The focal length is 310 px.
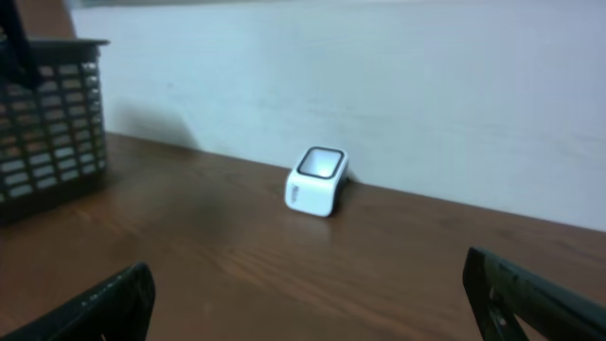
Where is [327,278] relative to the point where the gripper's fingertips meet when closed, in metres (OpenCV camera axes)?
(0.035, 0.107, 0.306)

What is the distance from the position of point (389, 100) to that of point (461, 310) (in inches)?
14.47

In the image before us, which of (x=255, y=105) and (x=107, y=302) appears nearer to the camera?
(x=107, y=302)

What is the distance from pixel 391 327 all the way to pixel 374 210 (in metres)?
0.25

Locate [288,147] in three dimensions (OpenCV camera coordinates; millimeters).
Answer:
(-27, -50, 708)

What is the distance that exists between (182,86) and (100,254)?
479mm

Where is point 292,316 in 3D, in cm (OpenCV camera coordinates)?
(-0.9, 16.6, 34.5)

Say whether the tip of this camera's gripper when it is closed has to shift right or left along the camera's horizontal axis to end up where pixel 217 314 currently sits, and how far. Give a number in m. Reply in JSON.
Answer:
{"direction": "left", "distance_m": 0.093}

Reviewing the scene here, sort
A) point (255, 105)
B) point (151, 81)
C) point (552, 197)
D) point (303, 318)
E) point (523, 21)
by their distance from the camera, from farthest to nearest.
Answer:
point (151, 81) > point (255, 105) > point (552, 197) > point (523, 21) > point (303, 318)

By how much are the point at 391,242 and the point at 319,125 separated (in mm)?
292

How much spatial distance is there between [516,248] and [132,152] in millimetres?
853

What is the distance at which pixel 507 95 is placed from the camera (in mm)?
497

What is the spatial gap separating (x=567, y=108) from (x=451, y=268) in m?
0.31

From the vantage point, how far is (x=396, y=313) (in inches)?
13.86

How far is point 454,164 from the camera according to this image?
1.868 feet

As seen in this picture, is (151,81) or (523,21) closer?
(523,21)

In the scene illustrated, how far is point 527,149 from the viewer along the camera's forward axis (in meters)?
0.51

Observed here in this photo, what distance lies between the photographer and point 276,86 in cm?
66.7

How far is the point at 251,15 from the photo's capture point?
2.078 ft

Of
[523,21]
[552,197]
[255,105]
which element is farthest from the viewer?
[255,105]

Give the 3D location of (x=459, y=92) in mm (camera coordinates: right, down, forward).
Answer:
(274, -132, 524)

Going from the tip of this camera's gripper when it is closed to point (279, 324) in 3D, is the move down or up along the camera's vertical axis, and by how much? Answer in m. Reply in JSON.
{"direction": "down", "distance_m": 0.135}

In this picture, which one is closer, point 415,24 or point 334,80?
point 415,24

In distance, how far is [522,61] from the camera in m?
0.47

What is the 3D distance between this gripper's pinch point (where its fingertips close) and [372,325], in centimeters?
28.9

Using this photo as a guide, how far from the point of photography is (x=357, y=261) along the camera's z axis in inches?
16.99

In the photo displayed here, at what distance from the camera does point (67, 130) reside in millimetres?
518
